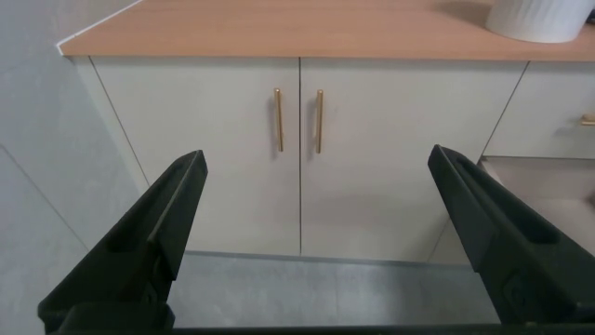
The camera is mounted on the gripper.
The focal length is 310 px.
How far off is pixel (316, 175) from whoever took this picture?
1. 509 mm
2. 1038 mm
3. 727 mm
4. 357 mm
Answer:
3
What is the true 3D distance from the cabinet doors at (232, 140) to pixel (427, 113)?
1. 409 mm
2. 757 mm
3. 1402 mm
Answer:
1
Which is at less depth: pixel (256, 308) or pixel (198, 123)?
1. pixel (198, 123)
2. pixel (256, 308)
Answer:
1
